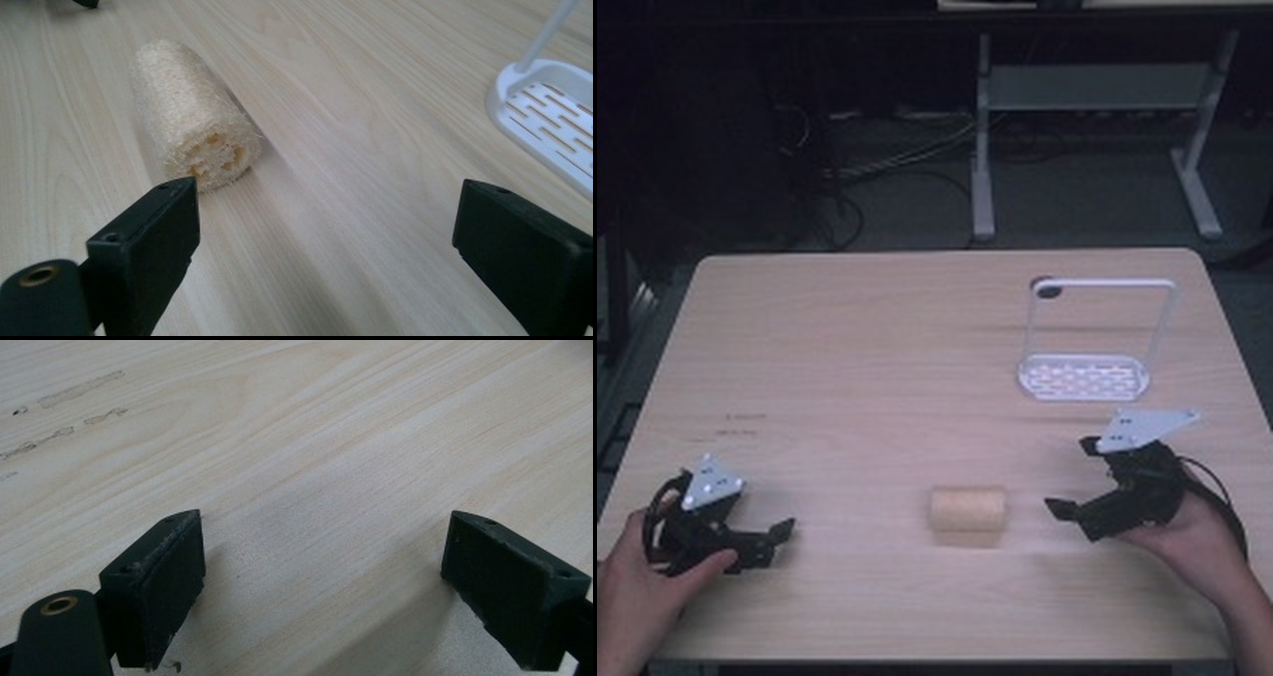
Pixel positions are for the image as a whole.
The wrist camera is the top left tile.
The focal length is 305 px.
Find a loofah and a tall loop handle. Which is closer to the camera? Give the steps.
Loofah: at (191, 126), depth ~ 13.1 cm
Tall loop handle: at (544, 38), depth ~ 17.1 cm
Depths: 13.1 < 17.1
Closer: loofah
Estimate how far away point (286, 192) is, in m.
0.17
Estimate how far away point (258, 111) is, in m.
0.20
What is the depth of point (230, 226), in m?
0.16
